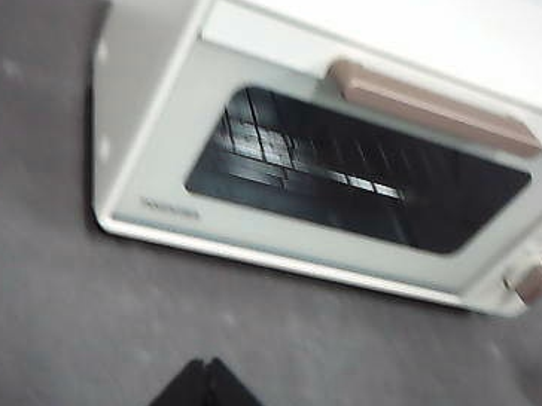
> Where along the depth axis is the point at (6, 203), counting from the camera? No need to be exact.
44 centimetres.
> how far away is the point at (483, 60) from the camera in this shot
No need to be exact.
43 centimetres.
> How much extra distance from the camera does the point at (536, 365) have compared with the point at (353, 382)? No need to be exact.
13 centimetres.
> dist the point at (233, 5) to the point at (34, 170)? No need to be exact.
22 centimetres.
